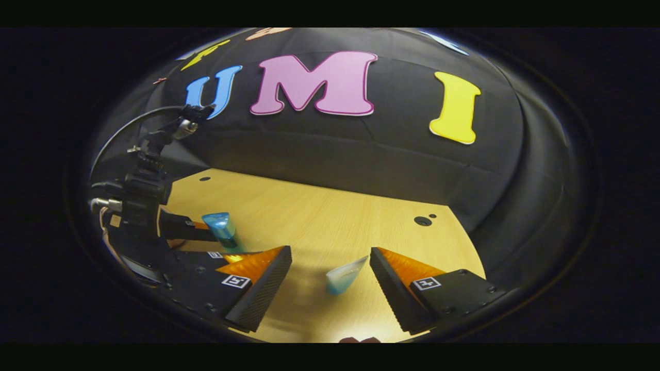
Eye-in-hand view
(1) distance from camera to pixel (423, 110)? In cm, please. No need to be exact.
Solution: About 29 centimeters
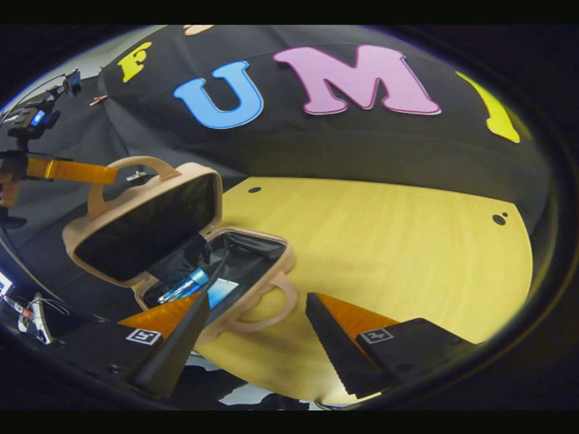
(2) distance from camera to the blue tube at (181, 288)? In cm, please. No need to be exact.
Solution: About 34 centimeters
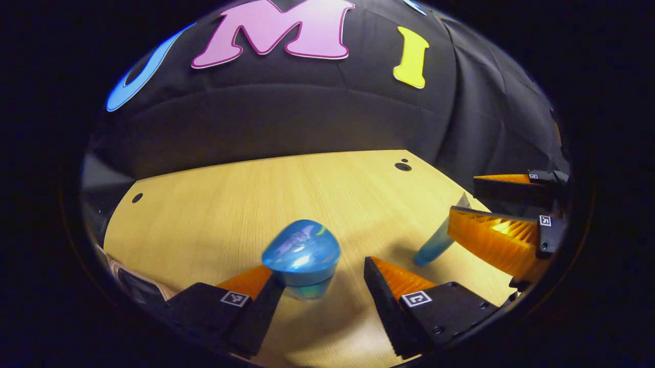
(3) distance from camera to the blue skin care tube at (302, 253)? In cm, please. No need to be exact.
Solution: About 10 centimeters
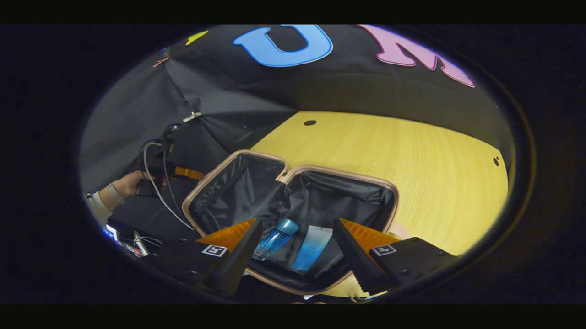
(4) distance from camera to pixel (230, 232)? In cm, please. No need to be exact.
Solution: About 11 centimeters
